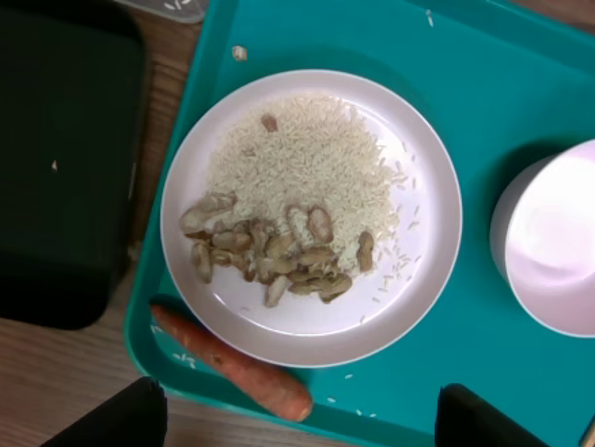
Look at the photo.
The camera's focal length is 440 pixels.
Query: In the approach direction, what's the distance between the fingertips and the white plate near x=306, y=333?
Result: 17.8 centimeters
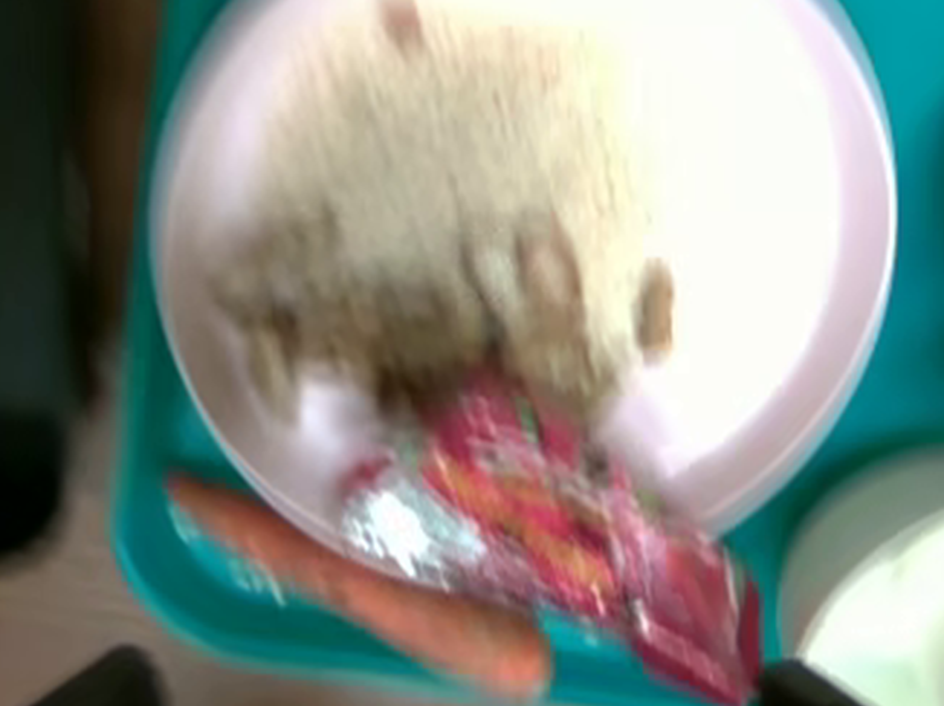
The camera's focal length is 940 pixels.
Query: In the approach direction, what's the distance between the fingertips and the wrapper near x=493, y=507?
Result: 12.4 centimeters
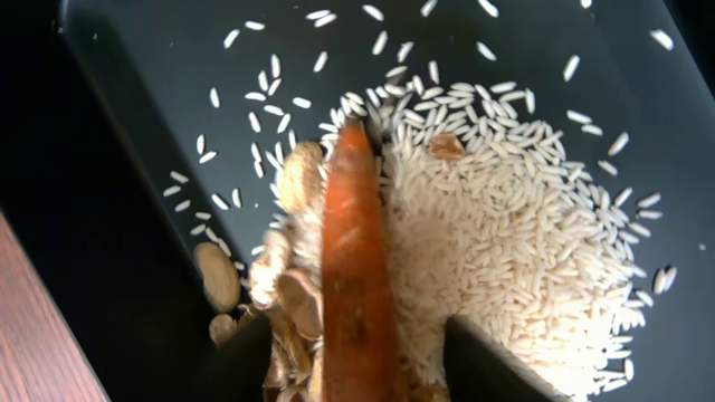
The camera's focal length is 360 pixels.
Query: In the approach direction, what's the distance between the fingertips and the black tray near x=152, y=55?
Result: 6.5 centimeters
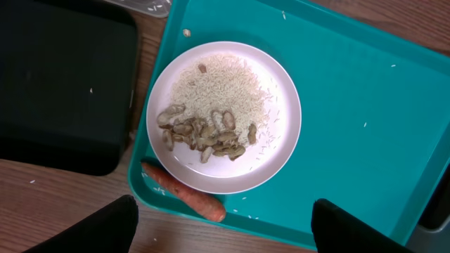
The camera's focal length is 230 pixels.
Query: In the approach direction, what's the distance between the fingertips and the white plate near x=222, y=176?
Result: 17.6 centimeters
